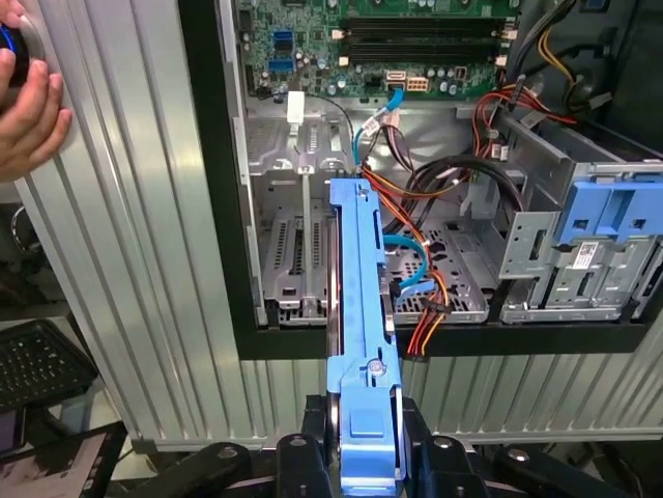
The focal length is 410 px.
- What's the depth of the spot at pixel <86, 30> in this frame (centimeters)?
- 37.0cm.
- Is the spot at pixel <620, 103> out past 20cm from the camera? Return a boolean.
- True
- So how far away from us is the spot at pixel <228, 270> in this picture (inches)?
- 12.1in.
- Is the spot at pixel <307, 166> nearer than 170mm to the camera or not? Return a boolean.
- False
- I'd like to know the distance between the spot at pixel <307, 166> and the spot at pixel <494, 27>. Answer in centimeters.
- 22.3cm.
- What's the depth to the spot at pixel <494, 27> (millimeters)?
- 355mm.
